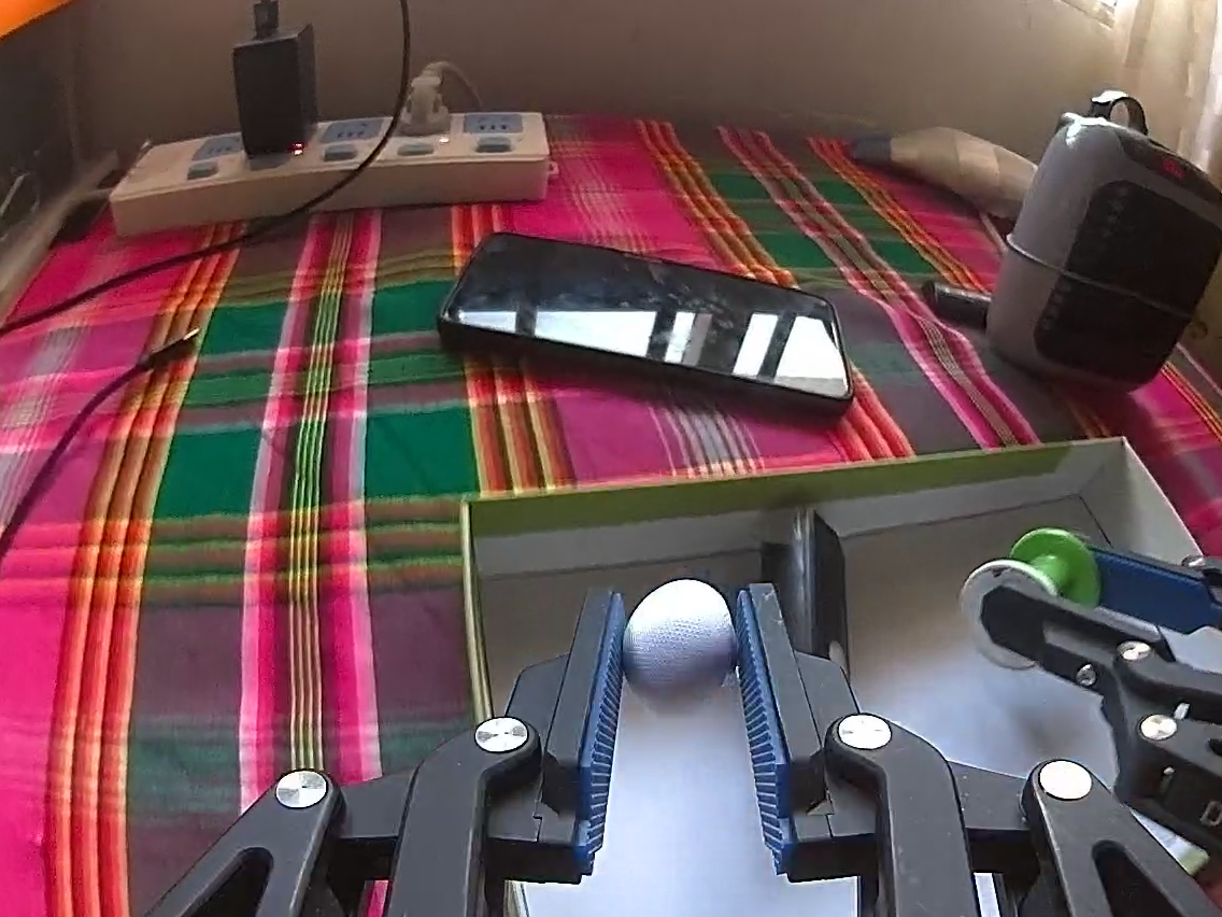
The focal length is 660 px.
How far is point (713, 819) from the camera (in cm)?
14.0
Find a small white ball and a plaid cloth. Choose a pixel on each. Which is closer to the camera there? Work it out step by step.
Small white ball: pixel (679, 639), depth ≈ 11.0 cm
Plaid cloth: pixel (225, 601), depth ≈ 15.2 cm
Compare the depths: 11.0 < 15.2
Answer: small white ball
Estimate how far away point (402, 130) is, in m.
0.31
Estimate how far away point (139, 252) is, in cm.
25.3
